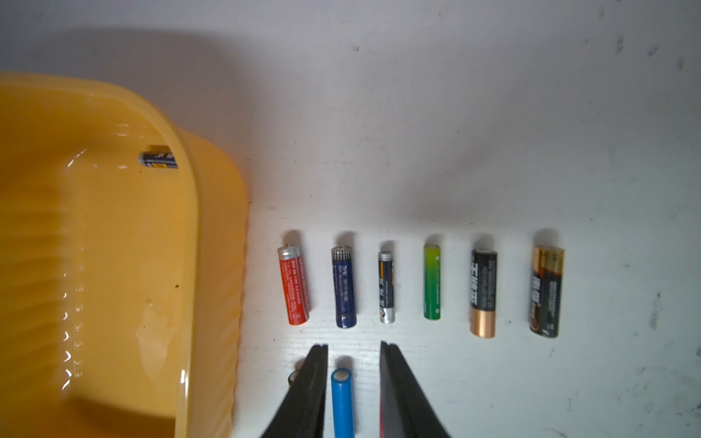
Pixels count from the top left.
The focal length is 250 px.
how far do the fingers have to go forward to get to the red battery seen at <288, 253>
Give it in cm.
6.5 cm
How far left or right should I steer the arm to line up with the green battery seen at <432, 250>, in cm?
Right: 4.9 cm
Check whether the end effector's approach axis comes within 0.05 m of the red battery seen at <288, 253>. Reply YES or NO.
YES
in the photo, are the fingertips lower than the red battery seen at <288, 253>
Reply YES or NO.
YES
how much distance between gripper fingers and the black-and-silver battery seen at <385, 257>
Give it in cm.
6.6 cm
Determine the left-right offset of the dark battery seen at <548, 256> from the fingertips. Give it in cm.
Right: 11.3 cm
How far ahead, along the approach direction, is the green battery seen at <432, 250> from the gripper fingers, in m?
0.063 m
